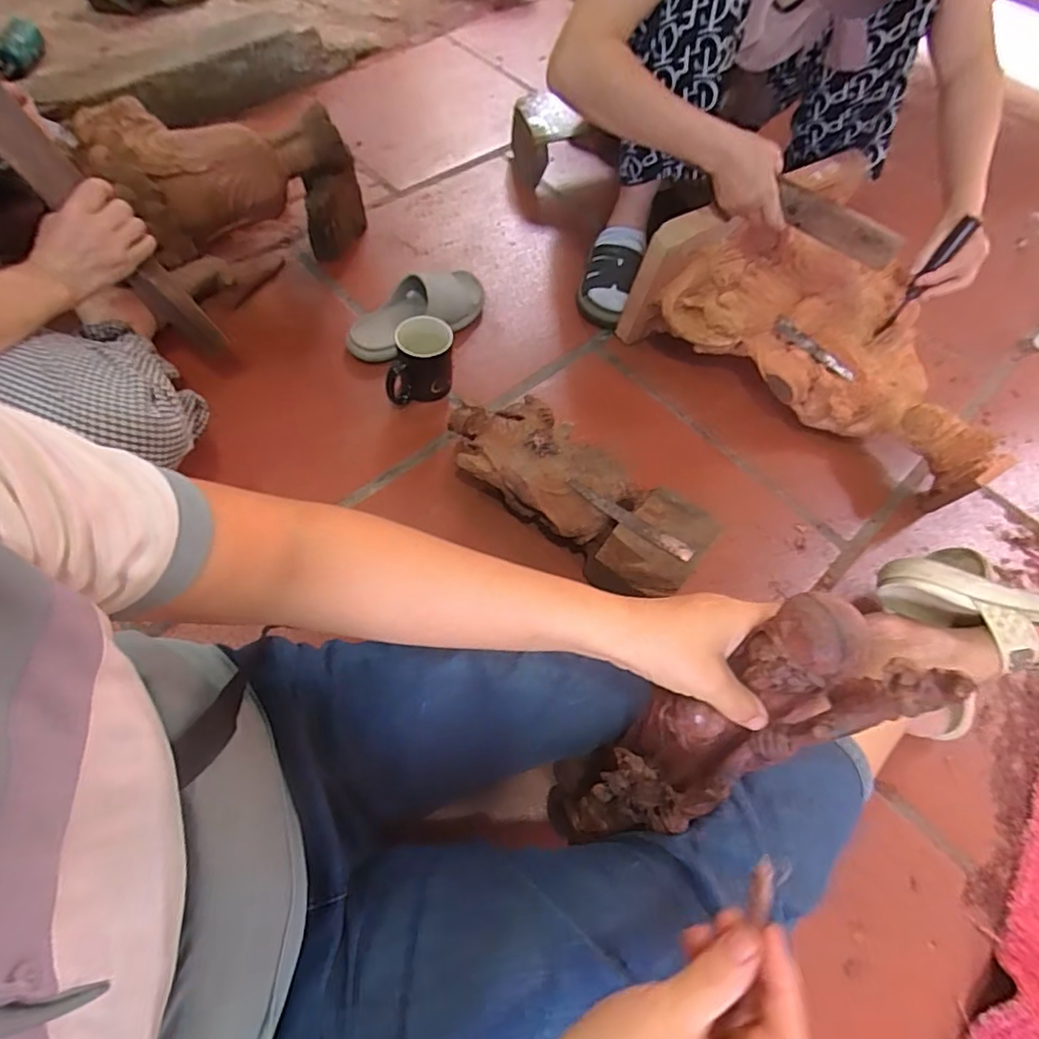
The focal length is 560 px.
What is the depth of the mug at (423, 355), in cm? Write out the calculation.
Edges: (420, 315), (420, 402)
Real span parallel to the image plane ~ 12.9 cm
Apparent span = 402 - 315 = 87 px
Depth = focal length * real span / apparent span = 560 * 12.9 / 87 = 83.0 cm
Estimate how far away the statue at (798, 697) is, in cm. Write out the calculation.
Edges: (576, 842), (948, 670)
Real span parallel to the image plane ~ 29.6 cm
Apparent span = sqrt((948 - 576)**2 + (842 - 670)**2) = 410 px
Depth = focal length * real span / apparent span = 560 * 29.6 / 410 = 40.4 cm
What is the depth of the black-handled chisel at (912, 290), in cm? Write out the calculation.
Edges: (976, 216), (874, 334)
Real span parallel to the image plane ~ 21.6 cm
Apparent span = sqrt((976 - 874)**2 + (334 - 216)**2) = 156 px
Depth = focal length * real span / apparent span = 560 * 21.6 / 156 = 77.5 cm
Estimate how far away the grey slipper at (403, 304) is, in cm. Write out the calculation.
Edges: (345, 343), (482, 285)
Real span parallel to the image plane ~ 23.9 cm
Apparent span = sqrt((482 - 345)**2 + (343 - 285)**2) = 149 px
Depth = focal length * real span / apparent span = 560 * 23.9 / 149 = 89.8 cm
